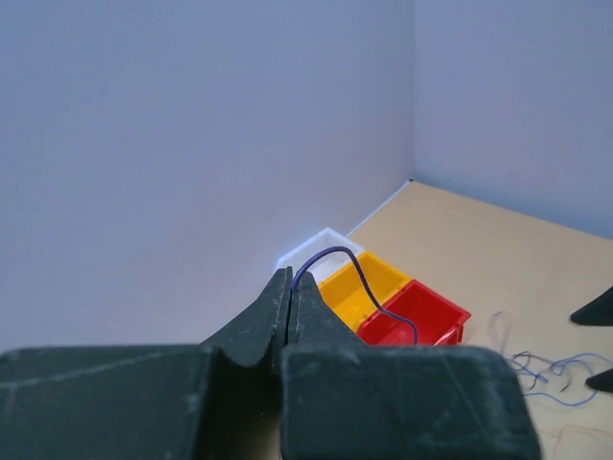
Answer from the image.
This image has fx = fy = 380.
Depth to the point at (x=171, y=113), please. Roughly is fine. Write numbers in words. fifty-one centimetres
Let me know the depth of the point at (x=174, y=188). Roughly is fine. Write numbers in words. fifty-six centimetres
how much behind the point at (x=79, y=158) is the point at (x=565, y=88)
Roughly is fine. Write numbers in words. twenty-six centimetres
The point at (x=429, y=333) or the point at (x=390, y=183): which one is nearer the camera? the point at (x=429, y=333)
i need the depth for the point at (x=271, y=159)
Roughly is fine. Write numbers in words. sixty-eight centimetres
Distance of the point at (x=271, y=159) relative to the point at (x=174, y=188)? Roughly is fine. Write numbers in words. nineteen centimetres
